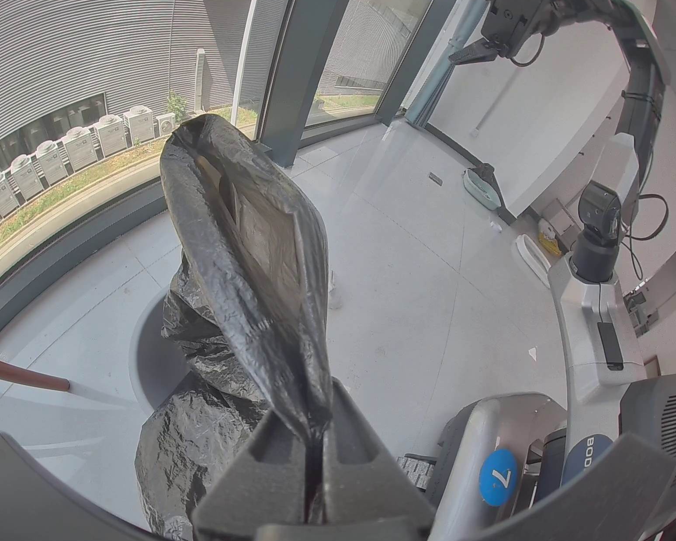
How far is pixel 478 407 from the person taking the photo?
1.216 ft

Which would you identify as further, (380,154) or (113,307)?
(380,154)

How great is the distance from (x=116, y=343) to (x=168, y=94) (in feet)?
2.026

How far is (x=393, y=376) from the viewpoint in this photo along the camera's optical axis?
56.6cm

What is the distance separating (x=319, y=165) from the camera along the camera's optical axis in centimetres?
98.9

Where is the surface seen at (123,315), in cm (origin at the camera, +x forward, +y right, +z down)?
(36.3, -46.5, 10.7)

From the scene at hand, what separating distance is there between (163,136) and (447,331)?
3.492 ft

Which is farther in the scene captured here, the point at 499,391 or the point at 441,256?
the point at 441,256

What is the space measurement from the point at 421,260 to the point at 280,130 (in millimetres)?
748

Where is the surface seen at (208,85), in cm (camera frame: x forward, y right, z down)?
(46.6, -35.6, -53.4)

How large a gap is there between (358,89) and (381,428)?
5.768 ft

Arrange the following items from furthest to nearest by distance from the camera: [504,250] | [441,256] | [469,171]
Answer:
[469,171] → [504,250] → [441,256]

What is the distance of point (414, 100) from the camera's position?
7.169 feet

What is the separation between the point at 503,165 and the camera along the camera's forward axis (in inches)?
86.43

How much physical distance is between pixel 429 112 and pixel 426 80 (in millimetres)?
374

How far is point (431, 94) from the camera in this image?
203.7 centimetres

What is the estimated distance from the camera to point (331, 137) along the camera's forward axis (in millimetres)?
1239

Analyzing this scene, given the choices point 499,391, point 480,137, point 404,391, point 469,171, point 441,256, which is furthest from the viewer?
point 480,137

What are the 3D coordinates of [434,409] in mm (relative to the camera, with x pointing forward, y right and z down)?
(557, 274, 381)

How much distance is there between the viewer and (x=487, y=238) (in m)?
1.315

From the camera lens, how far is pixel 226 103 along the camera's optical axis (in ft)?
1.860

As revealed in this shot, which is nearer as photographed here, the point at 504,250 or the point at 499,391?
the point at 499,391

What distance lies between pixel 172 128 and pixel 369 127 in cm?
156.4
